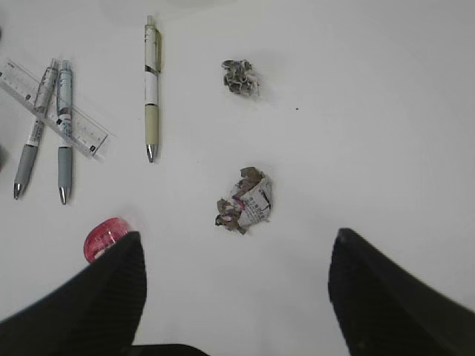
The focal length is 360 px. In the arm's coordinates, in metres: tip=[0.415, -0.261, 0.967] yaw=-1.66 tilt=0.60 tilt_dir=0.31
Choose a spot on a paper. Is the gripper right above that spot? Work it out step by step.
Paper: pixel (248, 207)
Spot straight below the gripper: (288, 220)
Offset right in the picture ≈ -0.031 m
Offset up in the picture ≈ 0.011 m
Picture right, in the arm's axes = (cos(yaw), sin(yaw)) = (cos(-1.66), sin(-1.66)) = (-0.089, -0.996)
Picture up, in the arm's axes = (-sin(yaw), cos(yaw)) = (0.996, -0.089)
Move = offset right × picture right + offset up × picture up = -0.031 × (-0.089, -0.996) + 0.011 × (0.996, -0.089) = (0.014, 0.030) m
Goal = tip + move = (0.415, -0.261) + (0.014, 0.030) = (0.429, -0.231) m
Distance to move = √(0.014² + 0.030²) = 0.033 m
Lined up (within 0.02 m)? 0.033 ≥ 0.02, so no
